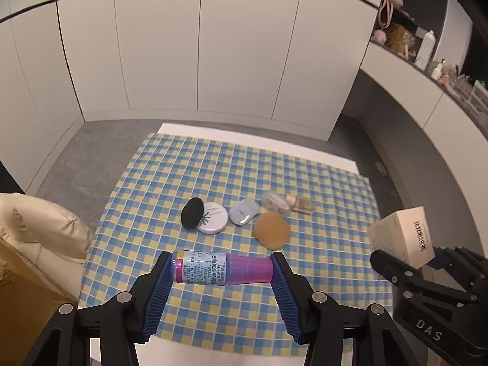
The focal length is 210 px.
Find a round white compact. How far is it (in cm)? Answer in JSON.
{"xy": [211, 217], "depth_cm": 34.8}
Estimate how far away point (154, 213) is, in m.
0.363
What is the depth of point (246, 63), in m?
1.013
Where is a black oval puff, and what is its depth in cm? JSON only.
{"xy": [192, 212], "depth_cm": 33.6}
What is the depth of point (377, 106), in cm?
133.2
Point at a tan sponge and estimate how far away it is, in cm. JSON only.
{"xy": [272, 230], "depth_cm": 34.1}
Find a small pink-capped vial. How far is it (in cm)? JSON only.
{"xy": [300, 203], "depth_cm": 38.9}
